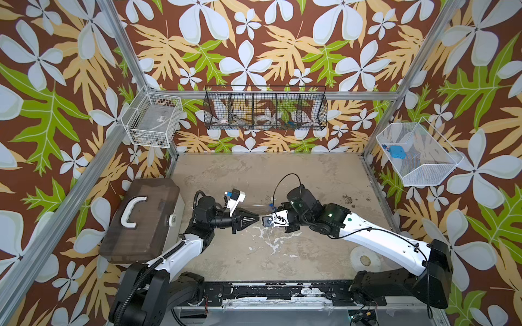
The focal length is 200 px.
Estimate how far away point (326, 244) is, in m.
0.89
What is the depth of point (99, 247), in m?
0.67
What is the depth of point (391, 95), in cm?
95.7
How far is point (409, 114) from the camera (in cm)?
90.7
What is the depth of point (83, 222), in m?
0.62
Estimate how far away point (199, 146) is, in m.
1.23
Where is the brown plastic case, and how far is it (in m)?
(146, 208), 0.778 m
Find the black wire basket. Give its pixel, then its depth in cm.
(230, 107), 98.8 cm
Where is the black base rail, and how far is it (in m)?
(223, 293), 0.760 m
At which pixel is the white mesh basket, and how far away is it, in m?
(422, 156), 0.823 m
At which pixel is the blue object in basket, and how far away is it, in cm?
(396, 151), 87.1 cm
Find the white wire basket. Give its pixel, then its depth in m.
(152, 120), 0.872 m
